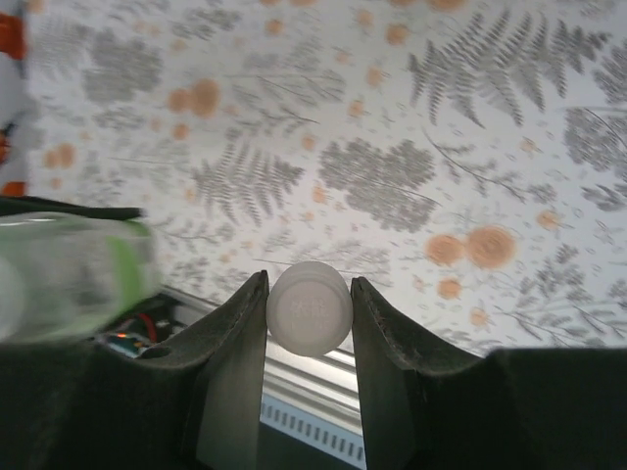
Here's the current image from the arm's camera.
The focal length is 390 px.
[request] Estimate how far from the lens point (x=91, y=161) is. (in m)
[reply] 0.573 m.
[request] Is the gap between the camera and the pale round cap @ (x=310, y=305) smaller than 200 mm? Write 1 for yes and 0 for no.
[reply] 1
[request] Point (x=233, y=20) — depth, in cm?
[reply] About 44.3 cm.
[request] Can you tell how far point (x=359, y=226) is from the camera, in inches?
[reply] About 16.0 in.
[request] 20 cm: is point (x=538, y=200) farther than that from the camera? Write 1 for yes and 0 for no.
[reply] 1
